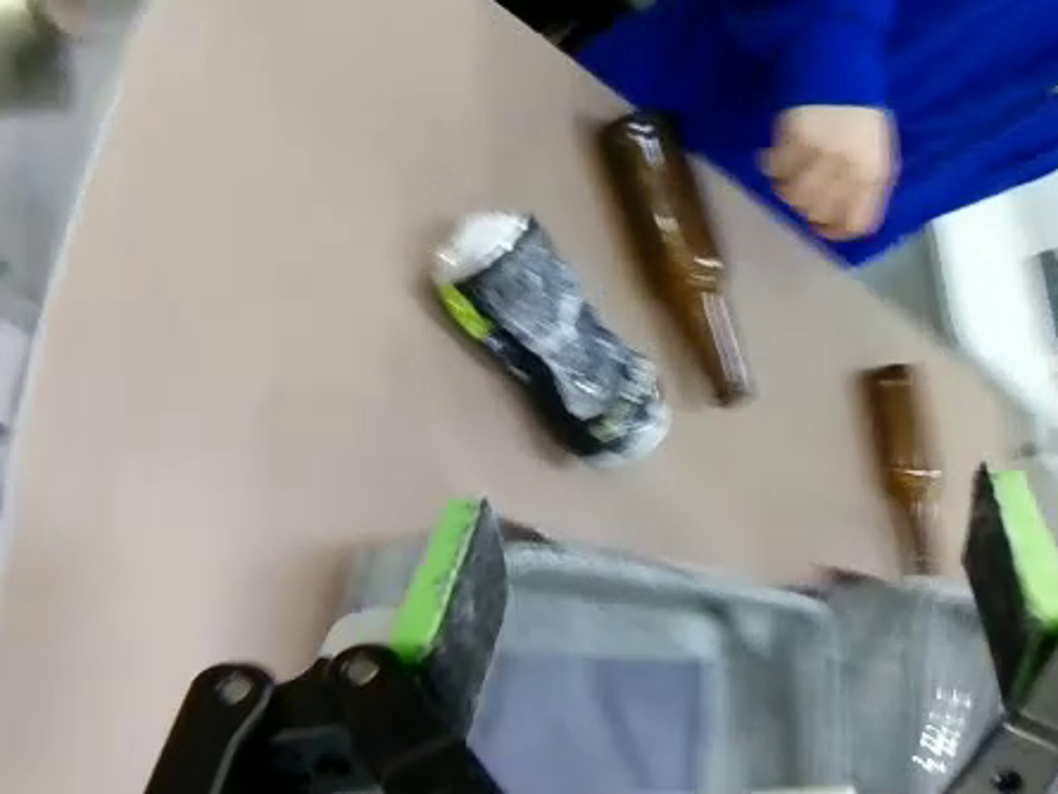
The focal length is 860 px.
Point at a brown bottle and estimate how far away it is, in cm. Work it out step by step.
Pixel: (652, 177)
Opposite edges: (630, 117), (735, 400)
Size in the image = sqrt((735 - 630)^2 + (400 - 117)^2) = 302 px
Physical size: about 18.9 cm
Distance = focal length * physical size / size in the image = 860 * 18.9 / 302 = 53.8 cm
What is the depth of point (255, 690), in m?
0.090
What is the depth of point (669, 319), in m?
0.552
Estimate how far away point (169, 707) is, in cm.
25.5
